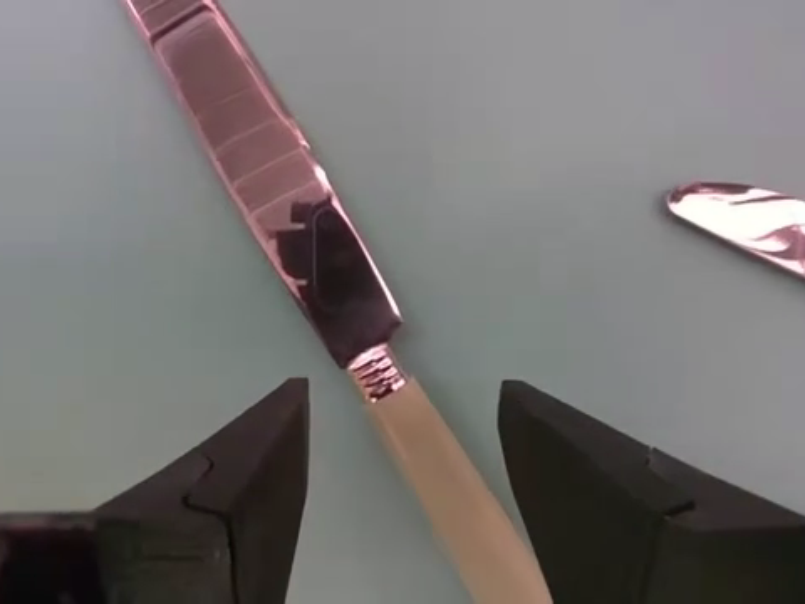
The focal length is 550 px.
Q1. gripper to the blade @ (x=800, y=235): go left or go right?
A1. right

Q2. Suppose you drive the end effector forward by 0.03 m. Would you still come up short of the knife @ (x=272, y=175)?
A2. no

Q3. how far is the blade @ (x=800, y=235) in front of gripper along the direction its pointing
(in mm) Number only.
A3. 11

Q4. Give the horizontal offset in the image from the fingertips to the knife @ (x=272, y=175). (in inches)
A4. left by 1.1

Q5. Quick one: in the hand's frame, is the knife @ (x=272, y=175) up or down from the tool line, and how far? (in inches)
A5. up by 1.7

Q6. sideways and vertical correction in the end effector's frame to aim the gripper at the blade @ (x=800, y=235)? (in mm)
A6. right by 80, up by 32

